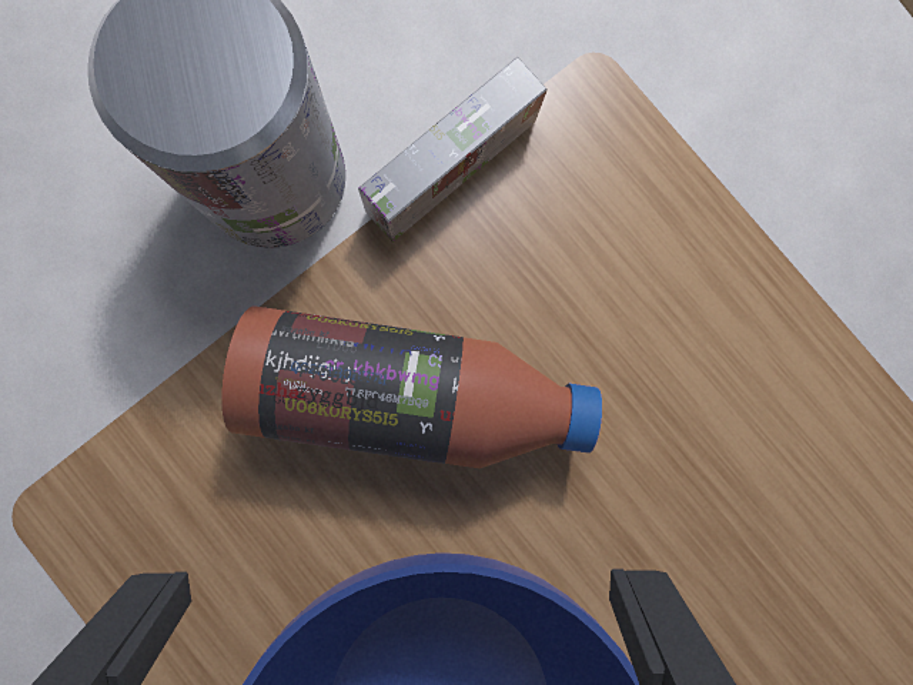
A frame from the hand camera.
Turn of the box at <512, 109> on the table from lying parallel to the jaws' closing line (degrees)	41
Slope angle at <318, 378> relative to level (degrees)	0
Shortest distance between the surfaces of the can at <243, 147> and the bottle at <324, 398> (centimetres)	3.4
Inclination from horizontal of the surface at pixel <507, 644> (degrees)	0
